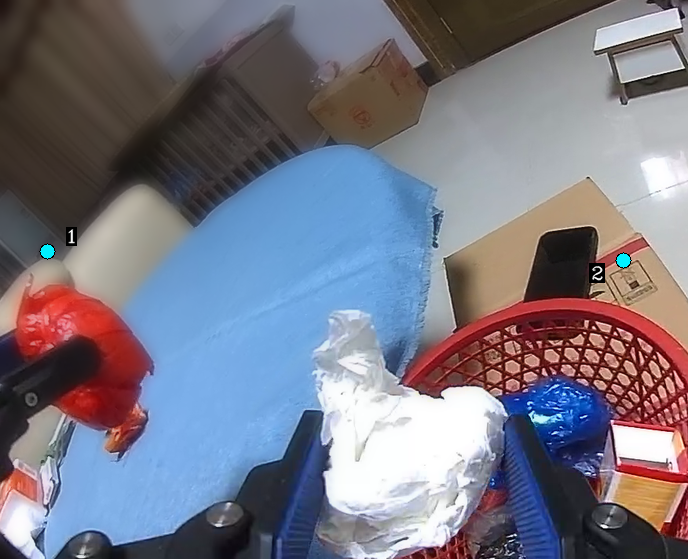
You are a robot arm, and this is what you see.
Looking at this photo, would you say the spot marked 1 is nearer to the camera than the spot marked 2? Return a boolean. False
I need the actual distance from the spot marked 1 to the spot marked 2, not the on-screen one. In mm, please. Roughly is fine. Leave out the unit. 4804
